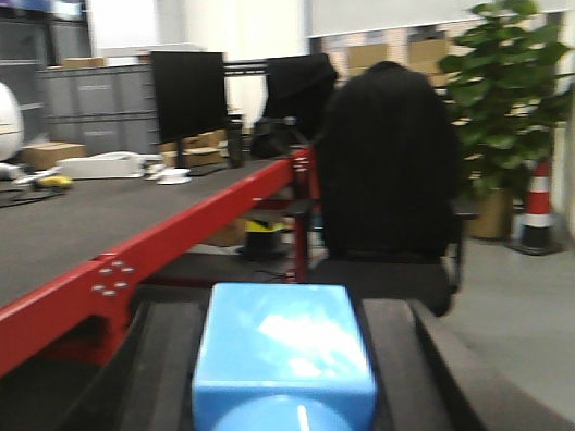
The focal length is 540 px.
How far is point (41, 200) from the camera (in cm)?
183.7
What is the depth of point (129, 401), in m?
0.09
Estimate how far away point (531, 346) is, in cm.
210.0
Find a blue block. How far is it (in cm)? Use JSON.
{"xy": [285, 389], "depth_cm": 8.4}
